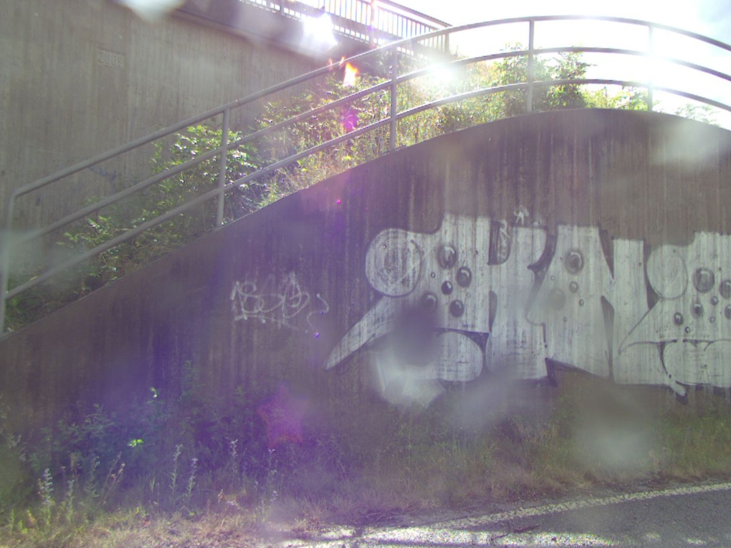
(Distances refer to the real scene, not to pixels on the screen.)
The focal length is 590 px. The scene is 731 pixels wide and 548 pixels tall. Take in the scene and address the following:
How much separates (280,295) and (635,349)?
15.0ft

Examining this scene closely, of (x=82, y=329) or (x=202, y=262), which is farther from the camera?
(x=202, y=262)

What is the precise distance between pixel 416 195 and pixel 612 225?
2698 mm

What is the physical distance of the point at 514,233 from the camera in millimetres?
7087

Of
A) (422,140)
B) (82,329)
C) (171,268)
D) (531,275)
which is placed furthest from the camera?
(531,275)

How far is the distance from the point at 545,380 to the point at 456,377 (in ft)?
3.83

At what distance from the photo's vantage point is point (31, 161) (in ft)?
28.2

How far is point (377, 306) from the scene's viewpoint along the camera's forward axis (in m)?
6.36

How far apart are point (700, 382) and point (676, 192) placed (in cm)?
234

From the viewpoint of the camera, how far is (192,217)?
21.1 feet

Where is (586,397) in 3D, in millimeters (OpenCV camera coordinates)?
(2644, 1421, 7252)

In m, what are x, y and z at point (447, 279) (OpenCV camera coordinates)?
(0.92, 0.07, 6.72)

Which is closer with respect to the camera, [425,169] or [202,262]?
[202,262]

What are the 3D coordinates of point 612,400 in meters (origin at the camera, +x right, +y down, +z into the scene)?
(3.01, 1.49, 7.42)

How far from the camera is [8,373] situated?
4647 millimetres

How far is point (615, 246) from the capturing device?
24.9 ft

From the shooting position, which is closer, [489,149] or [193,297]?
[193,297]

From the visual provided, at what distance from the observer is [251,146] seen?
8539 mm

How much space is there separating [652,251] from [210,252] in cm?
555

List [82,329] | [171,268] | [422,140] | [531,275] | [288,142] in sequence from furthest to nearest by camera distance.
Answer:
[288,142]
[531,275]
[422,140]
[171,268]
[82,329]

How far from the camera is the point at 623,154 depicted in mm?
7661

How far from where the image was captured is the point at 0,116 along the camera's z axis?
27.4 feet

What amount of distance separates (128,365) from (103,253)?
1.45 metres
